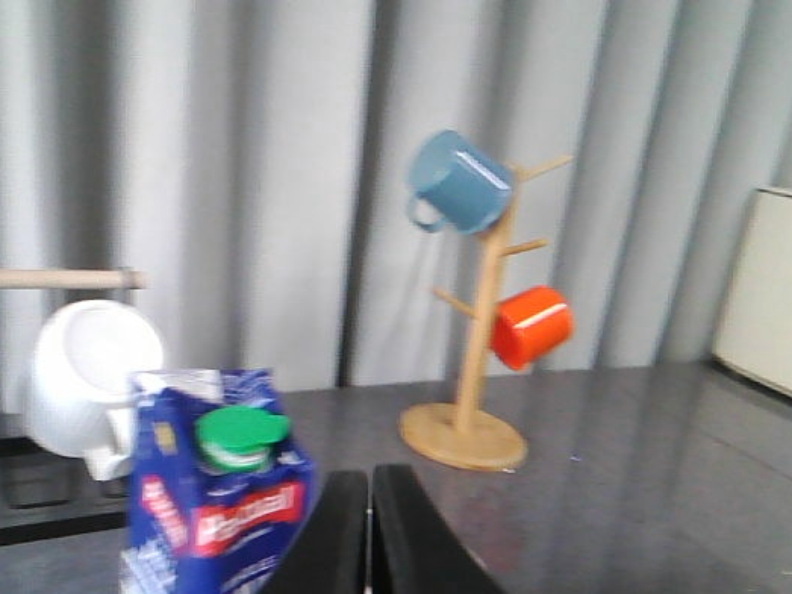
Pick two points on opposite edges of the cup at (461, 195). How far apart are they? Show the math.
Actual span ≈ 9.1 cm
Endpoints: (414, 162), (495, 220)
Apparent span = √((495 - 414)² + (220 - 162)²) = 100 px
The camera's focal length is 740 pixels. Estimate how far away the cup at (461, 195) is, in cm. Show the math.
Depth = focal length × actual span / apparent span = 740 × 9.1 / 100 = 67.3 cm
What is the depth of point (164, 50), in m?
0.624
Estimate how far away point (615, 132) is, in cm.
92.8
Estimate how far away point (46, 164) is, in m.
0.608
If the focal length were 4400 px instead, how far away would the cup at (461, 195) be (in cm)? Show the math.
Depth = focal length × actual span / apparent span = 4400 × 9.1 / 100 = 400.4 cm
